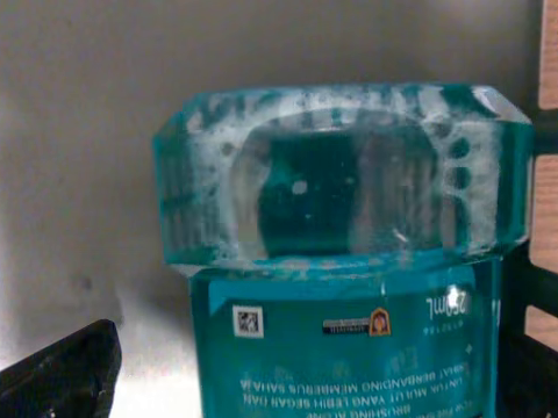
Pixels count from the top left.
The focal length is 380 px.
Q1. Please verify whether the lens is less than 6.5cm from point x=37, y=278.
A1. No

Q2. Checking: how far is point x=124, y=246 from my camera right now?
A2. I'd say 10.3cm.

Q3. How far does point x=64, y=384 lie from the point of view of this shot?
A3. 8.1cm or so.

